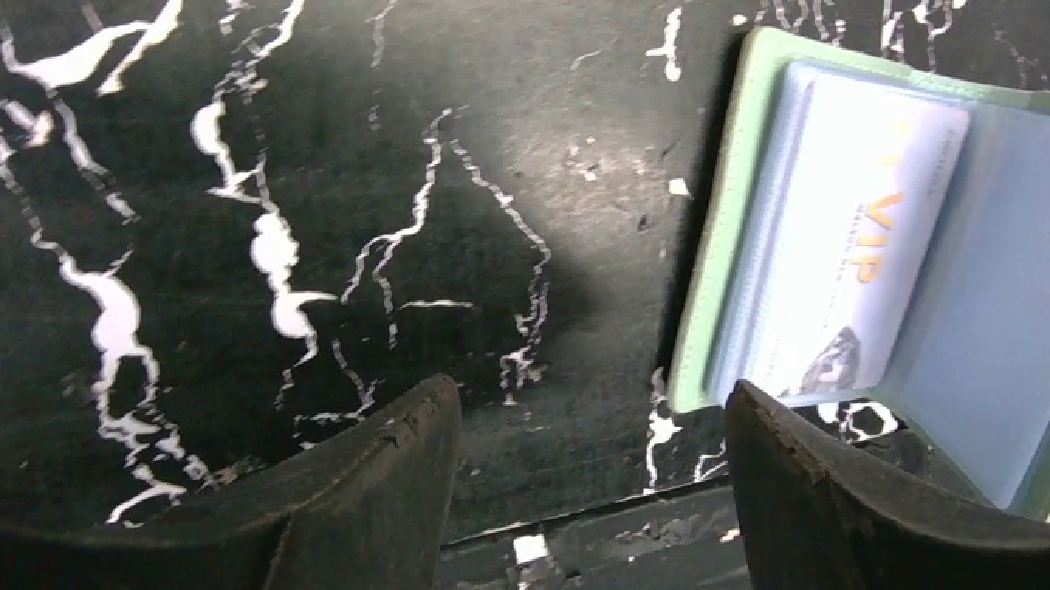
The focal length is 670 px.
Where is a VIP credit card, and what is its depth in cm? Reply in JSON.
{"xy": [878, 147], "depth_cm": 18.3}
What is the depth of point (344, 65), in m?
0.136
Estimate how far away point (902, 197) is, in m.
0.193
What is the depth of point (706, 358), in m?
0.194
